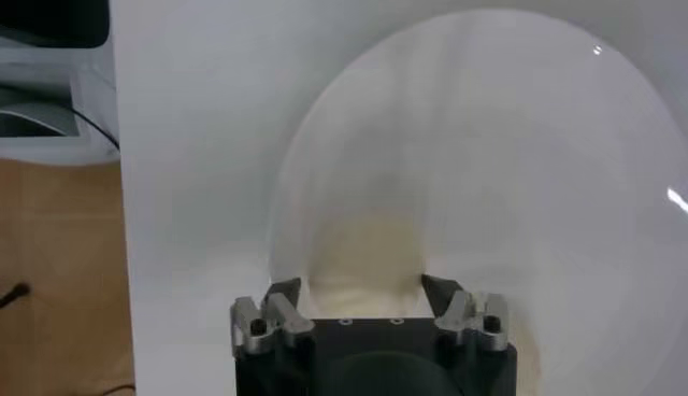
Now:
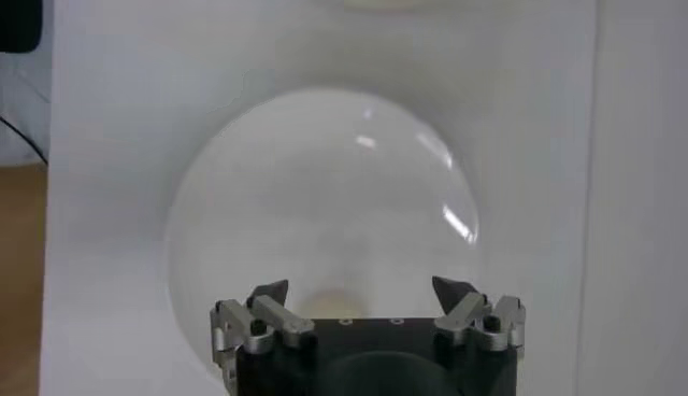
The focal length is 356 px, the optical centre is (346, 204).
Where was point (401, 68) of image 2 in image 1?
out of view
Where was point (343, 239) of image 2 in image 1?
[498, 228]
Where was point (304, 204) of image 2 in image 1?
[445, 183]
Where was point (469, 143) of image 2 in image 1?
[676, 76]
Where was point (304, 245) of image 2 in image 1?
[446, 240]
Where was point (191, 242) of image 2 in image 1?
[301, 244]
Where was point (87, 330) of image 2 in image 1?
[182, 359]
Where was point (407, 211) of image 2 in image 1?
[588, 183]
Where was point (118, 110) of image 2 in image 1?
[194, 71]
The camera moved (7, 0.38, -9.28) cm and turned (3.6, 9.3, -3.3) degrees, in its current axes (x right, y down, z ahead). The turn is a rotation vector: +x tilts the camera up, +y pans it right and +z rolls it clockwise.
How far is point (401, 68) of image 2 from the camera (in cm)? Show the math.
Match in image 1: out of view, so can't triangulate
Depth by eye ≈ 38.1 cm
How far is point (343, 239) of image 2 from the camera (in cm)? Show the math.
Match in image 1: (498, 228)
Lens distortion: small
With the camera's turn undone = (498, 228) rotated by (-3.6, -9.3, 3.3) degrees = (432, 255)
Disparity in x = 432 − 343 = 89 px
Pixels from centre = 432 − 346 = 86 px
Depth = (focal length × move right − pixels from centre × move ahead) / disparity = (356 × 7 − 86 × (-9.28)) / 89 = (2492 − (-798.08)) / 89 = 3290.08 / 89 = 37.0 cm
